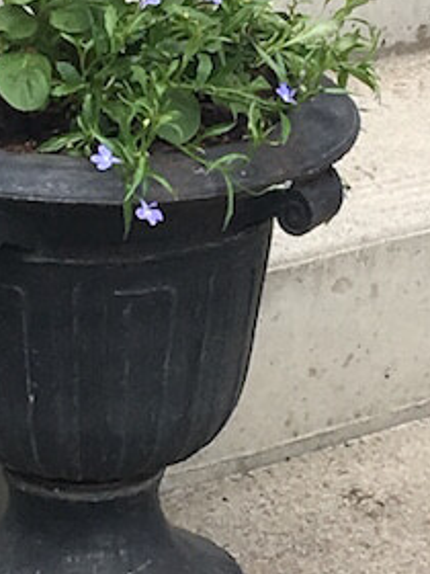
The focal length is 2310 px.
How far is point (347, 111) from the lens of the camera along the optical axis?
2.16 meters

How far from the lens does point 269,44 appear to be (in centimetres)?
206

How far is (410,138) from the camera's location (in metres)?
2.93

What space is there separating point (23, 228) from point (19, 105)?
0.11m

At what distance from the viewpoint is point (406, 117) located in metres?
2.99

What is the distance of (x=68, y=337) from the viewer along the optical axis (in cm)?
208

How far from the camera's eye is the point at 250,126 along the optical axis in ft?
6.55

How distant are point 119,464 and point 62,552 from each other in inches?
5.7

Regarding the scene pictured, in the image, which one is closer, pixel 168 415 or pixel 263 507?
pixel 168 415

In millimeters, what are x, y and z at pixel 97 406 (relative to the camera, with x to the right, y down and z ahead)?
(-108, 110, 2118)

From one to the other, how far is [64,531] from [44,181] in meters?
0.46

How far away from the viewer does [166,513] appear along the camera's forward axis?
8.43 feet

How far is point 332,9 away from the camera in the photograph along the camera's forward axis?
305 centimetres

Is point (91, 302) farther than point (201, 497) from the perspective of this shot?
No

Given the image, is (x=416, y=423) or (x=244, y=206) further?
(x=416, y=423)

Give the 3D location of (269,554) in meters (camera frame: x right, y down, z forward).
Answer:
(0.06, 0.29, 2.50)

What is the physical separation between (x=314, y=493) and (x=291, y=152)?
69 centimetres

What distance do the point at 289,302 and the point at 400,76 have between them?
619mm

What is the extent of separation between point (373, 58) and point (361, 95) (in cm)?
8

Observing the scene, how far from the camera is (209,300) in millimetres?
2123

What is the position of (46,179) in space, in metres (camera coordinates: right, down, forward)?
(-0.14, -0.09, 1.95)
